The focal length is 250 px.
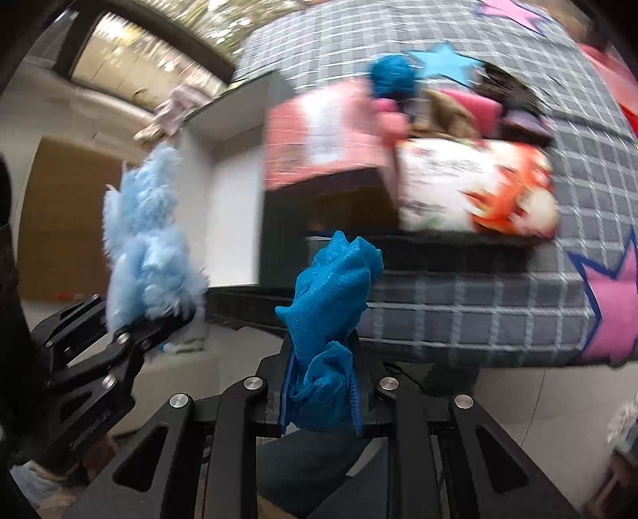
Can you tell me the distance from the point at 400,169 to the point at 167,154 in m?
0.188

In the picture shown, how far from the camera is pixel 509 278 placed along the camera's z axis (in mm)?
200

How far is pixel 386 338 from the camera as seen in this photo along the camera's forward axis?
0.247m

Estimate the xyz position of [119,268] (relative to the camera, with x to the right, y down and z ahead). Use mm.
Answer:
(-107, -2, 98)

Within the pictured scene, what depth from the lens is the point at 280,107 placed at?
0.516ft

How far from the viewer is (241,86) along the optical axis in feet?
0.837

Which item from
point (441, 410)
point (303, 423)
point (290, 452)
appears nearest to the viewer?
point (441, 410)

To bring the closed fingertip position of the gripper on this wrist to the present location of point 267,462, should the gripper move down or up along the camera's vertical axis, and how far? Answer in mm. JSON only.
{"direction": "down", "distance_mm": 236}

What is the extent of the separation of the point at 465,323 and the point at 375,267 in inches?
6.96

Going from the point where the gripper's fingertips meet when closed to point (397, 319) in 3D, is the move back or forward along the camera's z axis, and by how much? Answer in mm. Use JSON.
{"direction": "forward", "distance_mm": 115}

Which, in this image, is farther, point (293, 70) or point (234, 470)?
point (293, 70)

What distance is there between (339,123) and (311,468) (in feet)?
1.311

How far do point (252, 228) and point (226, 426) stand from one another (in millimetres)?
317

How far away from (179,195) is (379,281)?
327 mm

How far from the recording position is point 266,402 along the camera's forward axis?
0.246 ft

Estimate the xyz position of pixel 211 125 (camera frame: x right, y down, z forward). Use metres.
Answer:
(-0.185, -0.249, 0.331)

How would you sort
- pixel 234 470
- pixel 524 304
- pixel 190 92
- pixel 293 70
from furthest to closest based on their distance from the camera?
pixel 190 92, pixel 293 70, pixel 524 304, pixel 234 470

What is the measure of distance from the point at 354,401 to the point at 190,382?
46.66 inches

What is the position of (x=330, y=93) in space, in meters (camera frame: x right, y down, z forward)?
(0.006, -0.125, 0.138)

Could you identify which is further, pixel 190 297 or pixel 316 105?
pixel 316 105

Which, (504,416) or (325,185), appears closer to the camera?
(325,185)

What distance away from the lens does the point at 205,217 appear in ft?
1.271

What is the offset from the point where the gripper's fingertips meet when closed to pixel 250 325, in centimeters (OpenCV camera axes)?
(-10.0, 3.6, 19.9)

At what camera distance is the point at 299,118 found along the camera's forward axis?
0.483 ft

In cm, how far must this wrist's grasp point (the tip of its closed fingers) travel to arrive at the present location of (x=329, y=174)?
9.4

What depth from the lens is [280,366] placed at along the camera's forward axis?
9.1 centimetres

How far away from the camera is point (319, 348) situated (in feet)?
0.308
